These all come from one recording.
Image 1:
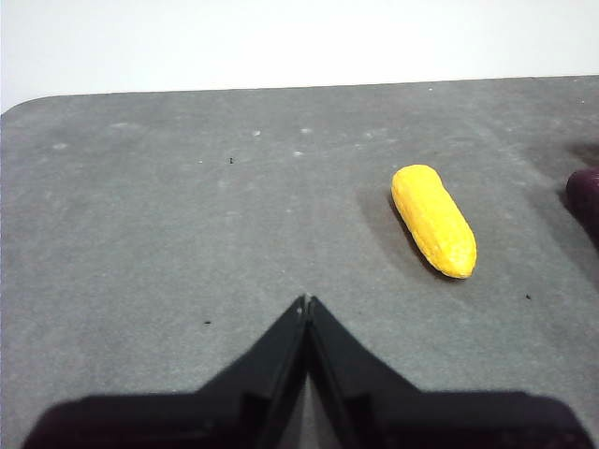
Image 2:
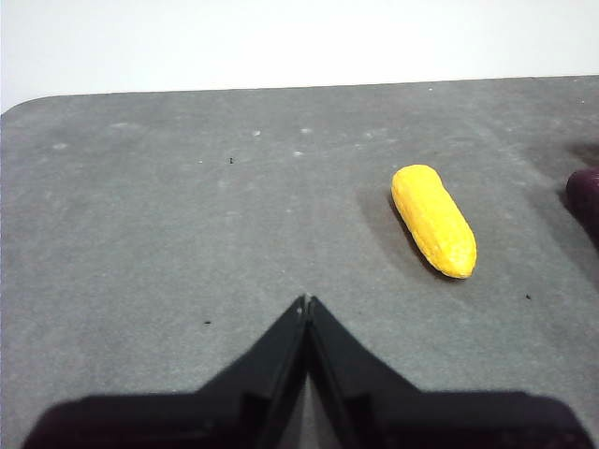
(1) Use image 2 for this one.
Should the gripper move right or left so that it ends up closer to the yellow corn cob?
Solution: right
